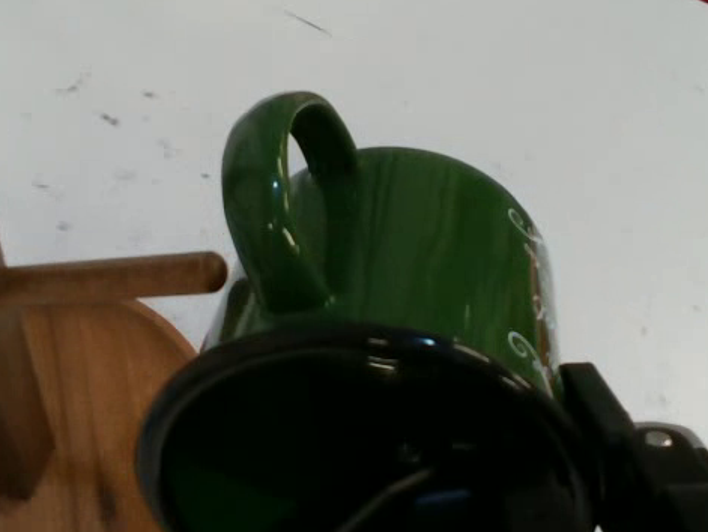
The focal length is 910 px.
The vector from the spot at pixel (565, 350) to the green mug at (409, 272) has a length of 0.266 metres.
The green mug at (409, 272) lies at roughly 0.152 metres from the camera.
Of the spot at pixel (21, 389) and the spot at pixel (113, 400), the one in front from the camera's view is the spot at pixel (21, 389).
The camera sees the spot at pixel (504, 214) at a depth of 0.183 metres.
